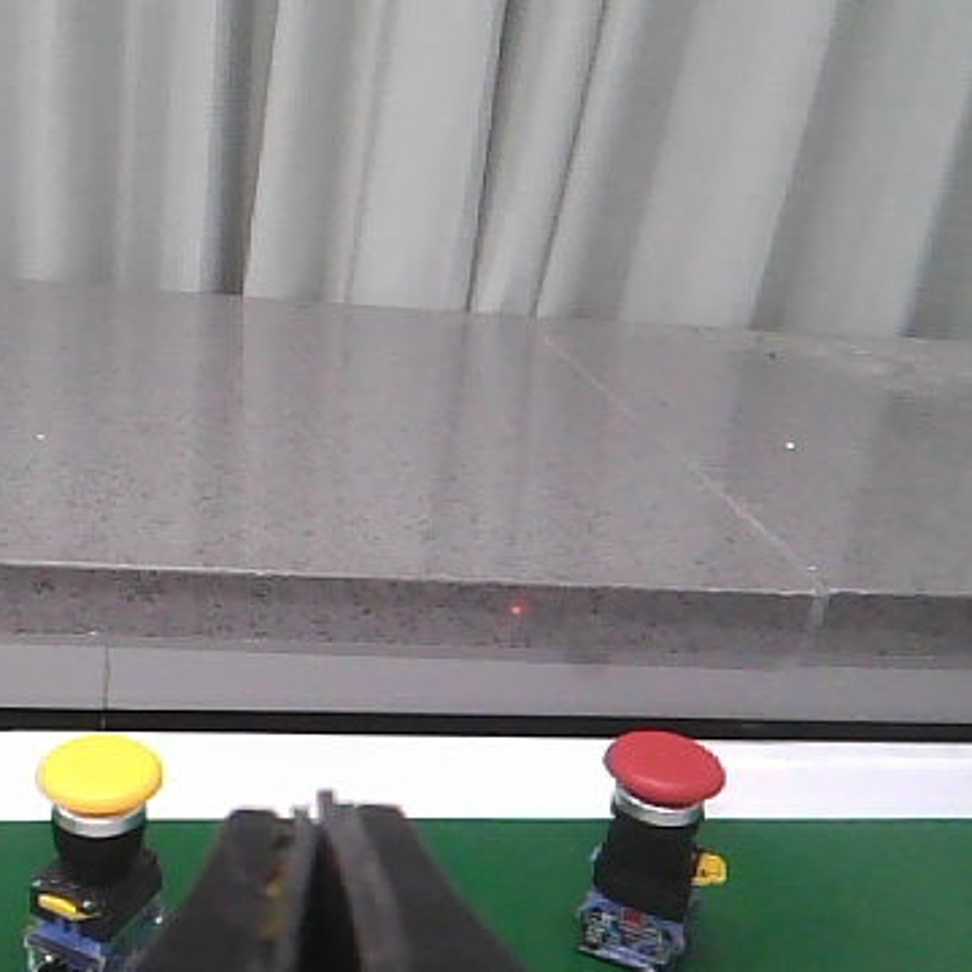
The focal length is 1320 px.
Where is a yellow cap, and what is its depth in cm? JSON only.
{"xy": [103, 776], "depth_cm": 39.6}
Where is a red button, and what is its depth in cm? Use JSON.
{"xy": [662, 768], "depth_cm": 43.2}
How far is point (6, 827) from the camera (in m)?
0.49
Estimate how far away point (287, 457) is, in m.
0.82
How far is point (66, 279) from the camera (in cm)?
120.8
